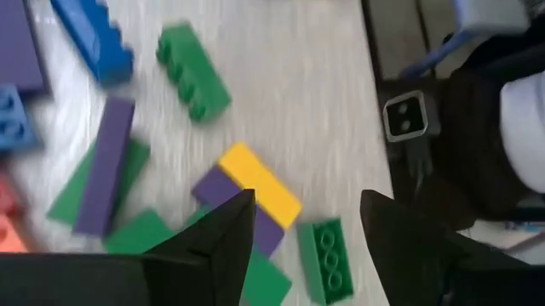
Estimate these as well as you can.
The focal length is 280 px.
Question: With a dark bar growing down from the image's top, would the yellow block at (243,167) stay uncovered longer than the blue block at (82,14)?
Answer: Yes

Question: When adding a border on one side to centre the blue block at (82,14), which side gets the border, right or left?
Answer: Left

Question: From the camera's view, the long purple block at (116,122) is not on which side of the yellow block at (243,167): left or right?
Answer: Right

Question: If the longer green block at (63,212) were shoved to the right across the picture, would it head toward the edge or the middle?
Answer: The middle

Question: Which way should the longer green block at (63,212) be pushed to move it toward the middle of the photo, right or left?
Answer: Right

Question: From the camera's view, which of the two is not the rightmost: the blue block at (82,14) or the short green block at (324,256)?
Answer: The blue block

